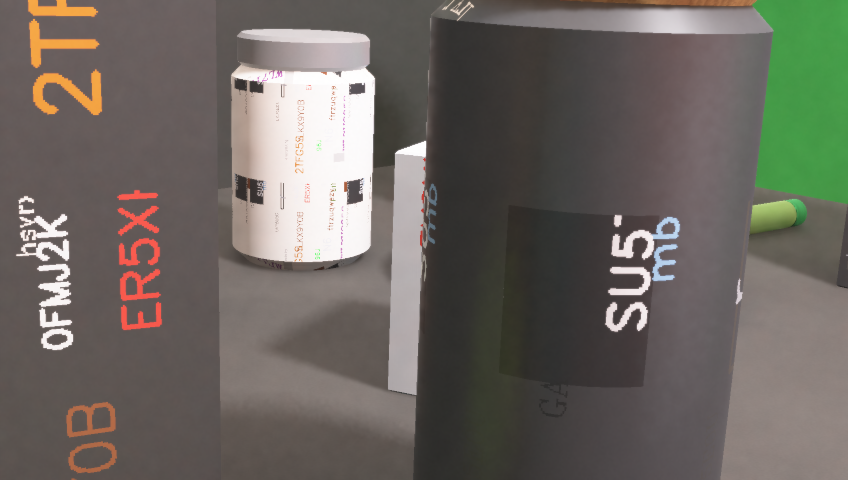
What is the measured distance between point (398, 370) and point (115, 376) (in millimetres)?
142

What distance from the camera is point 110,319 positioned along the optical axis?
0.228m

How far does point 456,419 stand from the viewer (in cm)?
23.0

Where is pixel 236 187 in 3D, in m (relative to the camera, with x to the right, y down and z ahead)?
(-0.089, -0.025, 0.502)

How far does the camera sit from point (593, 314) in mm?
210

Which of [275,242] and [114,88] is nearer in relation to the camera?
[114,88]

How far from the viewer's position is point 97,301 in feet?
0.742

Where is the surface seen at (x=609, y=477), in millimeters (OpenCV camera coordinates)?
(38, 49, 219)

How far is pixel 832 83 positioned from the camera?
2.819 feet

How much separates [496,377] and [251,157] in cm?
29.2

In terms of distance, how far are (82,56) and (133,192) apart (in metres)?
0.030

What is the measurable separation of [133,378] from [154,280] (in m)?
0.023

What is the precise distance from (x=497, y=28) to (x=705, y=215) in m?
0.055

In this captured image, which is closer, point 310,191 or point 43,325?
point 43,325

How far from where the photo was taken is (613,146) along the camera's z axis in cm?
20.2

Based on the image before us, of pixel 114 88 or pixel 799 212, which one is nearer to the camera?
pixel 114 88

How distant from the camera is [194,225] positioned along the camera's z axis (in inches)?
9.10

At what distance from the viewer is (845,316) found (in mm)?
465

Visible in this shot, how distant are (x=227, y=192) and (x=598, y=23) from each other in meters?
0.489

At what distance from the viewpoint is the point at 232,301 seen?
0.453 m

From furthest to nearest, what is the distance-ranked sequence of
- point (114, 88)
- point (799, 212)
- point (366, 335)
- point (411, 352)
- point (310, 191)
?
point (799, 212) → point (310, 191) → point (366, 335) → point (411, 352) → point (114, 88)

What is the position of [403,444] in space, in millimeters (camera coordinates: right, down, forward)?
(-6, 62, 325)

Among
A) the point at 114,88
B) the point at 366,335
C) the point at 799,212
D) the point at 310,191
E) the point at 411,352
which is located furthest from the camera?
the point at 799,212
